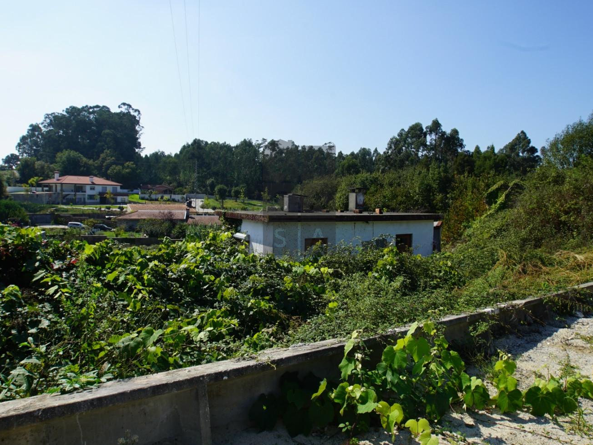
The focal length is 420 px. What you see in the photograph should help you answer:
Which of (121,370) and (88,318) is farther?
(88,318)

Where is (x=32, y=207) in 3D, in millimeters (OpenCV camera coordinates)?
(-29703, -1725, 47182)

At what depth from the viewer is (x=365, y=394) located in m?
2.47

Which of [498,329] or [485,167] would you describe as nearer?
[498,329]

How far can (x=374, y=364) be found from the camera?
10.3ft

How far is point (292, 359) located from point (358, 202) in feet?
45.8

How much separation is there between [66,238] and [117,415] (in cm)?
464

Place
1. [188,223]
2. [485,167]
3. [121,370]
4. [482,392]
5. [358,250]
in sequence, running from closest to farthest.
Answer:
[121,370]
[482,392]
[358,250]
[188,223]
[485,167]

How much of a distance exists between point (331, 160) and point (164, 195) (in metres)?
34.2

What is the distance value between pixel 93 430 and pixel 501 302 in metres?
4.24

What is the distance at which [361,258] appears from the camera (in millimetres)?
6030

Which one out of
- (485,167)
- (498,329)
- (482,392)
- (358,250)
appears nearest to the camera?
(482,392)

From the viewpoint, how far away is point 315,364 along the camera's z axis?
2.90 metres

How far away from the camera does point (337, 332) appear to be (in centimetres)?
326

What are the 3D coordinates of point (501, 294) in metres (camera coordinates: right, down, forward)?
(2.40, 0.84, 4.95)

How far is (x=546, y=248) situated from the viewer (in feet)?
31.5

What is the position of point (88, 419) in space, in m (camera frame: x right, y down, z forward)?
(-1.01, 0.95, 2.09)

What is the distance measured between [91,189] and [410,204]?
63.8 metres

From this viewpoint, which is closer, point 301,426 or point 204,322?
point 301,426

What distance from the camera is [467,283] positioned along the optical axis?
5878 millimetres

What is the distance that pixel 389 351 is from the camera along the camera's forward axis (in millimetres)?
2641

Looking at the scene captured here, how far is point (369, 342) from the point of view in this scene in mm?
3114

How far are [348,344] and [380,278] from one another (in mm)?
2470
